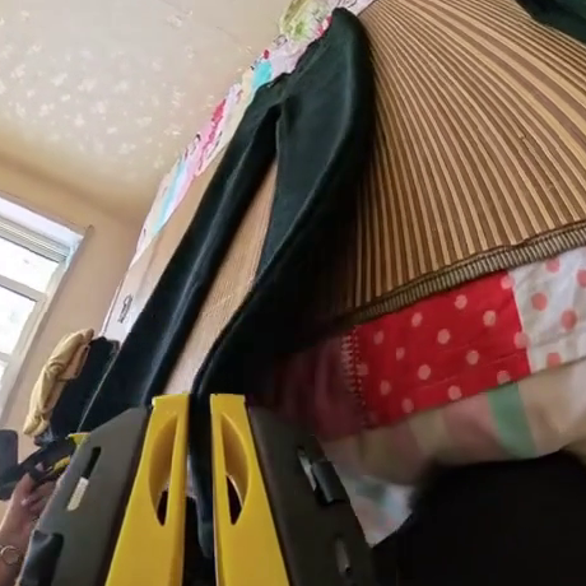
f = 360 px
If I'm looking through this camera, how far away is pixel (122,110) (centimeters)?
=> 171.5 cm
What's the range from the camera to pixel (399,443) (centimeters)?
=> 22.1 cm
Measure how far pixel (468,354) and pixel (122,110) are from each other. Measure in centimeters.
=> 206.3 cm
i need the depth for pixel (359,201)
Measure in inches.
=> 13.7 in
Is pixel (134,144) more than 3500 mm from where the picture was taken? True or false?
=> False
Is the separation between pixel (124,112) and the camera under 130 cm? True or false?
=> False
